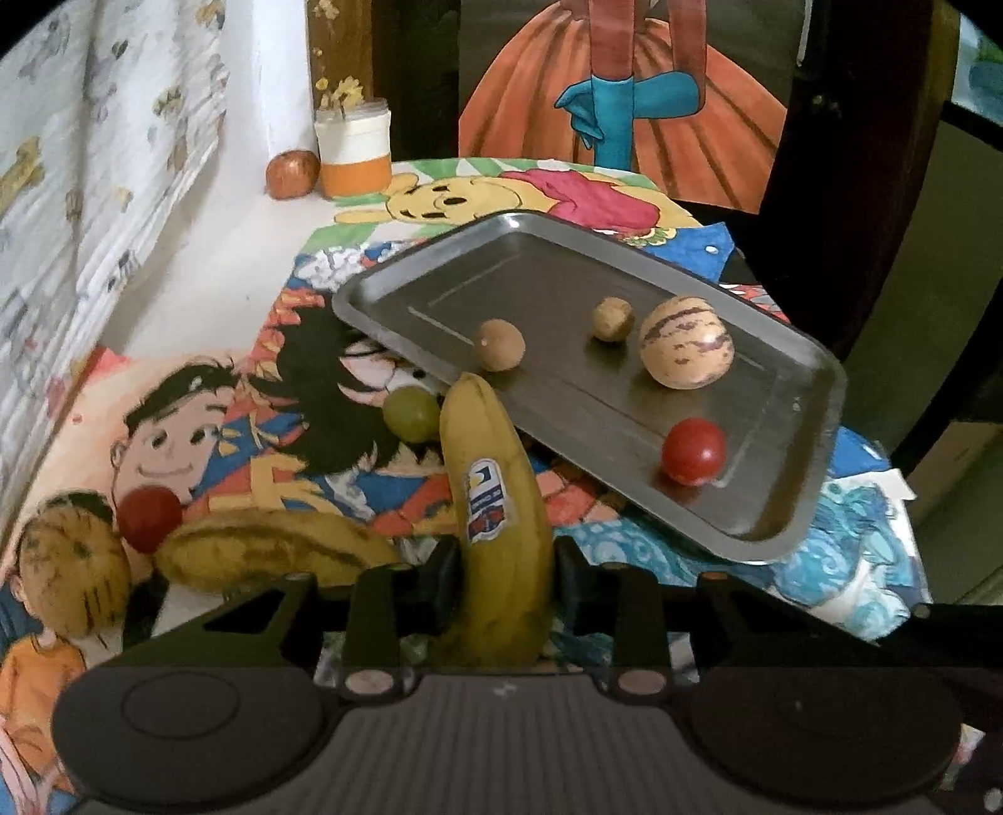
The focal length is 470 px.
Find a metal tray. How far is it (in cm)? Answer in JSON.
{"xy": [580, 394], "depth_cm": 23.9}
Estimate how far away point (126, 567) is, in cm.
13.4
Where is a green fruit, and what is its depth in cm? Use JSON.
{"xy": [409, 409], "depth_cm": 20.1}
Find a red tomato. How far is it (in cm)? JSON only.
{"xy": [694, 448], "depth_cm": 18.7}
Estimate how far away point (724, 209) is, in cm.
76.4
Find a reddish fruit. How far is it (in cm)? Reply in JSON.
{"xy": [148, 513], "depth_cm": 14.9}
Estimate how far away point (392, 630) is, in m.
0.073
